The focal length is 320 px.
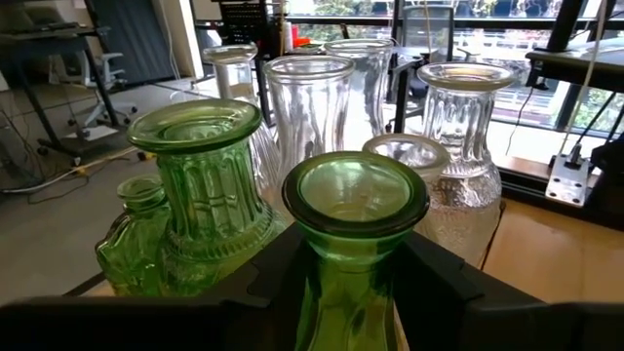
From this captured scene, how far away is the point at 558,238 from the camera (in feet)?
1.479

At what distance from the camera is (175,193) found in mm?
129

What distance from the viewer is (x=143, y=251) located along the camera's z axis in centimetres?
17.2

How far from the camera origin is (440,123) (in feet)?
0.589

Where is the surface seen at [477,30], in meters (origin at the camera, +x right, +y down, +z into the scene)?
(1.518, -1.383, 2.926)

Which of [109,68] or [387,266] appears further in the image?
[109,68]

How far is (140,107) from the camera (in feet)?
11.792

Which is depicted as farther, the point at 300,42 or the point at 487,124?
the point at 300,42

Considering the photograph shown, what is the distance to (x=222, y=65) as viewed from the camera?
0.650 feet

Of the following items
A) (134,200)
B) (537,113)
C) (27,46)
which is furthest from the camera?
(537,113)

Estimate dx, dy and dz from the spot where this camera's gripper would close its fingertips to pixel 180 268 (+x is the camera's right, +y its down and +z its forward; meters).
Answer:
(-0.070, 0.021, 0.031)

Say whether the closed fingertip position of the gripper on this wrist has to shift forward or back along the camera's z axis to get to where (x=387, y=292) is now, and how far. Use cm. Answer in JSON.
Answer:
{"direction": "back", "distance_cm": 1.9}

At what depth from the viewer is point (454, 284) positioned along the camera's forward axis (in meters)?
0.064

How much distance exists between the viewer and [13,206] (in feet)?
6.764

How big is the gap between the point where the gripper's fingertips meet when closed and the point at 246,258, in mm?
53

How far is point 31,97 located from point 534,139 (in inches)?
159.11

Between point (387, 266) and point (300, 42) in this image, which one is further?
point (300, 42)

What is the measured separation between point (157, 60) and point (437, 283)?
5007 millimetres

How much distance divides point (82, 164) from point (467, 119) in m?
3.027

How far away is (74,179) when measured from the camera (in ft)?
7.635

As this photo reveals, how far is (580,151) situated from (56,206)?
8.729 ft

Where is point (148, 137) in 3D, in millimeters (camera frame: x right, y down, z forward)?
(-63, -15, 119)

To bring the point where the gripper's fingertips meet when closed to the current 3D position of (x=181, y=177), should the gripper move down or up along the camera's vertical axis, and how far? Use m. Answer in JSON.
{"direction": "up", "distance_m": 0.019}

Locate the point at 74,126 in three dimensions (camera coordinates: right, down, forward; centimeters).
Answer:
(-226.0, -49.2, 293.6)

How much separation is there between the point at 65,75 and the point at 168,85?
1.526m

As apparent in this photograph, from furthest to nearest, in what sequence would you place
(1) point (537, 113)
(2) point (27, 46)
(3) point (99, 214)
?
(1) point (537, 113), (2) point (27, 46), (3) point (99, 214)

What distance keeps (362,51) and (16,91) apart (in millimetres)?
3840
